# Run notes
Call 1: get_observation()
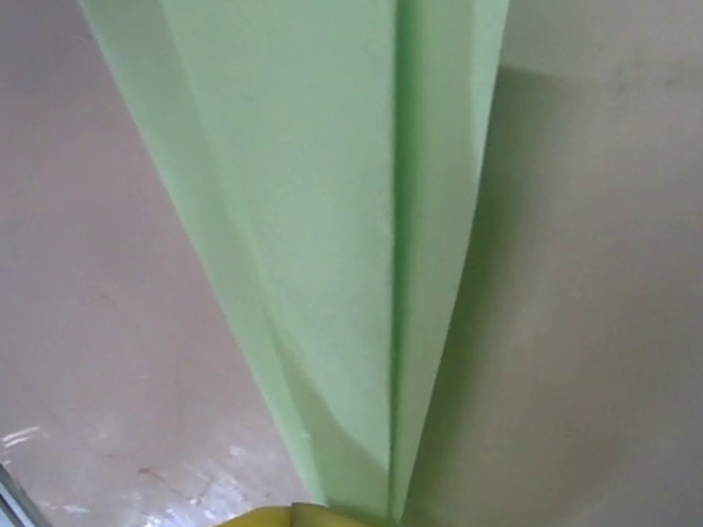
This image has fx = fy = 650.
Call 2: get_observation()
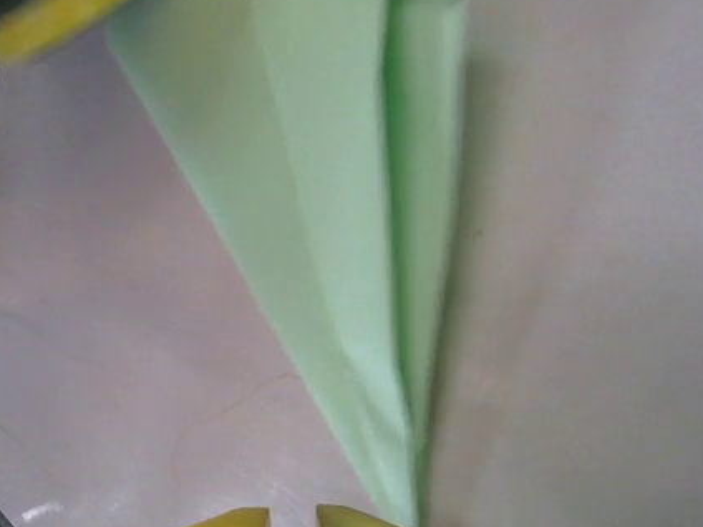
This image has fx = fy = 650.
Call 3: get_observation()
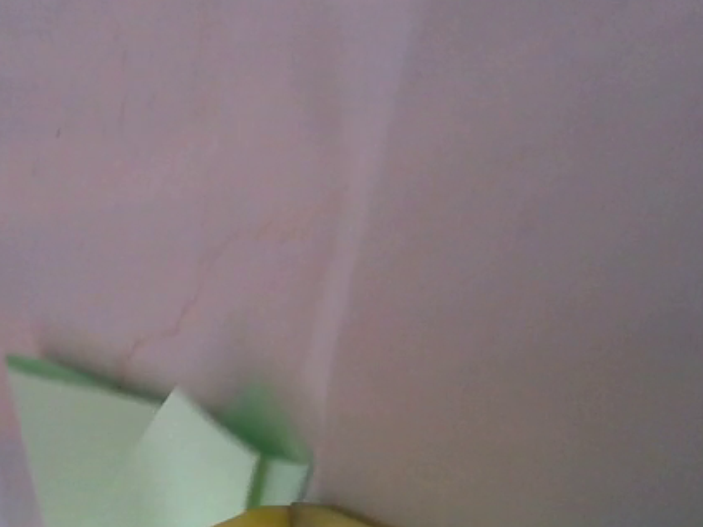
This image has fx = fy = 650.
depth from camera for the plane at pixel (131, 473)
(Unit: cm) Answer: 11.8 centimetres.
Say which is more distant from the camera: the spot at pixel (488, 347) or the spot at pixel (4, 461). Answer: The spot at pixel (4, 461).
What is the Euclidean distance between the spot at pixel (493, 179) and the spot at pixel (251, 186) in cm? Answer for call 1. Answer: 4.2 centimetres.
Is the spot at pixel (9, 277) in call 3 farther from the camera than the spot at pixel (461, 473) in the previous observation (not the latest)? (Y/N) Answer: Y.
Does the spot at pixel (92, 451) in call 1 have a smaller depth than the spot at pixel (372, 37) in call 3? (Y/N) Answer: N.
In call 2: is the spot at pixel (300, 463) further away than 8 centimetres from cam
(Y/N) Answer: Y.
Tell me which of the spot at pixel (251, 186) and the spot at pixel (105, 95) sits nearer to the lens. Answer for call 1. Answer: The spot at pixel (251, 186).
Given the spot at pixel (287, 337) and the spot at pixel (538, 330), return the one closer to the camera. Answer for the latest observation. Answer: The spot at pixel (538, 330).
